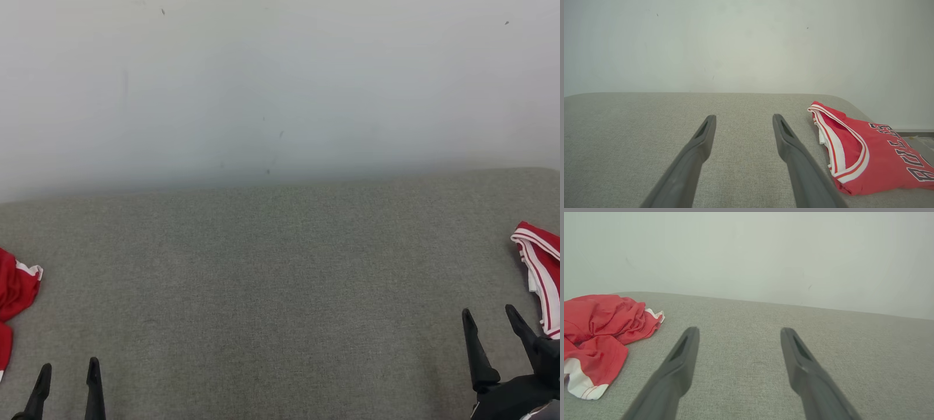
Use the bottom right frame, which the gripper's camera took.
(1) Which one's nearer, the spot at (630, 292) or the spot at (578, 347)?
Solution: the spot at (578, 347)
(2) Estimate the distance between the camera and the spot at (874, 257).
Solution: approximately 26.0 in
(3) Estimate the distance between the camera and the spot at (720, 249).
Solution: approximately 24.1 in
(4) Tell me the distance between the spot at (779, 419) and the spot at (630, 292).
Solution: approximately 18.9 in
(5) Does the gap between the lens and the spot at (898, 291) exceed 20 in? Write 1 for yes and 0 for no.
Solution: 1
